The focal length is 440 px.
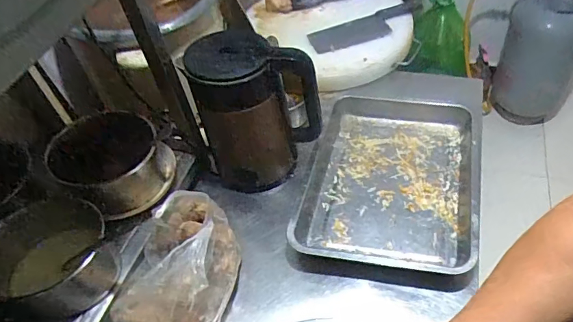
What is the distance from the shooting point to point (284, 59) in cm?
68.0

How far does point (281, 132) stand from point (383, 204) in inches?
8.53

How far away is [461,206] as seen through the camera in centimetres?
72.3

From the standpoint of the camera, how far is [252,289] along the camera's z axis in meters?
0.687

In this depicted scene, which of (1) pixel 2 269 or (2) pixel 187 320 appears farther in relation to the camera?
(1) pixel 2 269

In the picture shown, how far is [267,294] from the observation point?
67.4cm

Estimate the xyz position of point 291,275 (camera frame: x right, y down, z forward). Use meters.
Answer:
(0.009, 0.180, 0.691)

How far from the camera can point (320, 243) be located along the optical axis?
710mm

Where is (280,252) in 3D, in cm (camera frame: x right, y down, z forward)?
(-0.8, 15.0, 72.6)

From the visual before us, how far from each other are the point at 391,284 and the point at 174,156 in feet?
1.380

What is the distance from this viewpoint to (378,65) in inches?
37.47

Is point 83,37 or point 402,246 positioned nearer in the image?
point 402,246

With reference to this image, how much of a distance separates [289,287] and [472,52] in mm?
1490

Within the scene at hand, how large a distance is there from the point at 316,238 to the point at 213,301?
19.3 cm

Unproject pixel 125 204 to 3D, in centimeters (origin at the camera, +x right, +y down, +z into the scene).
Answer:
(-23.8, 6.9, 72.5)

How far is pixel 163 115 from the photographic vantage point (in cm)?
82.5

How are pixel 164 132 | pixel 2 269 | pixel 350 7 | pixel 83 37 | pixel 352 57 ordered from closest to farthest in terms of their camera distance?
1. pixel 2 269
2. pixel 83 37
3. pixel 164 132
4. pixel 352 57
5. pixel 350 7

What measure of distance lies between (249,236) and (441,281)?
1.060 feet

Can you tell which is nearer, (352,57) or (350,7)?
(352,57)

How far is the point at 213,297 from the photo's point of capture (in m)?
0.607

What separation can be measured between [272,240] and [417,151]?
319 millimetres

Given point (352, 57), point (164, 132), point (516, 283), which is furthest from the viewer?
point (352, 57)

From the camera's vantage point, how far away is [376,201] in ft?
2.491
